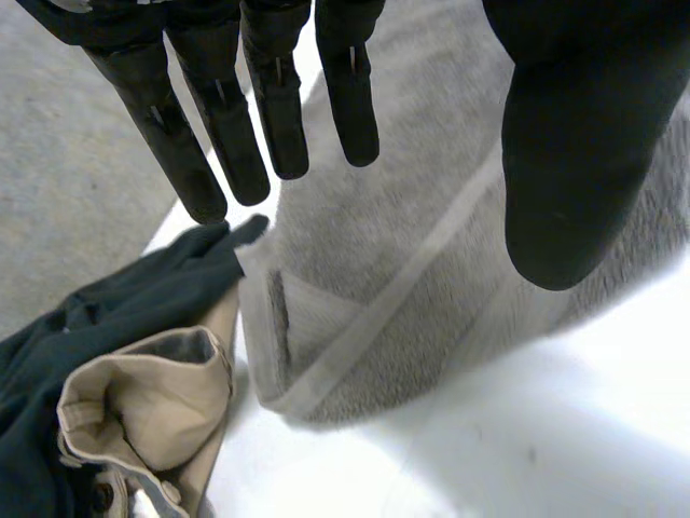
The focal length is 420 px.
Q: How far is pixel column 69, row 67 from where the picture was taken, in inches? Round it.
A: It's roughly 21 in from the lens.
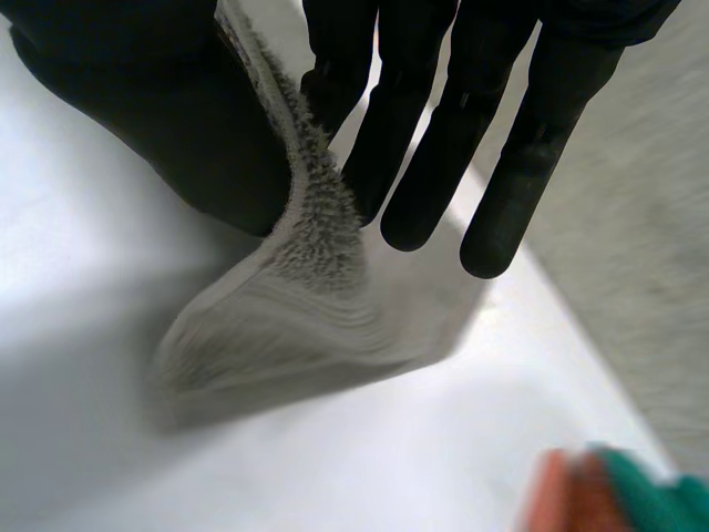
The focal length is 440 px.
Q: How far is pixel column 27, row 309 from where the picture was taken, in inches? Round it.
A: It's roughly 6 in from the lens.
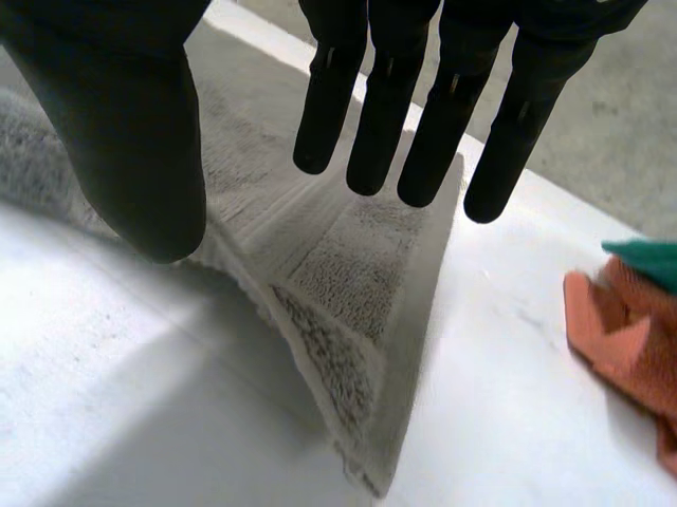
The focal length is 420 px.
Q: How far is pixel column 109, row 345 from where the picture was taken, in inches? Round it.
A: It's roughly 5 in from the lens.
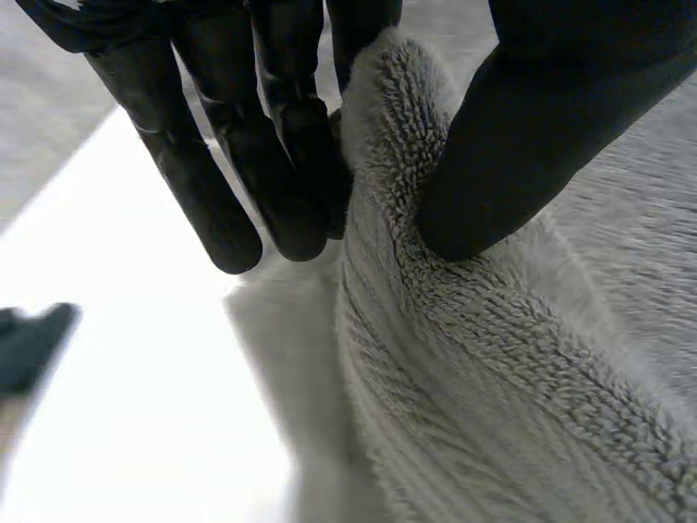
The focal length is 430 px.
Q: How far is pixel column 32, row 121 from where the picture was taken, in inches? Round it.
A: It's roughly 20 in from the lens.
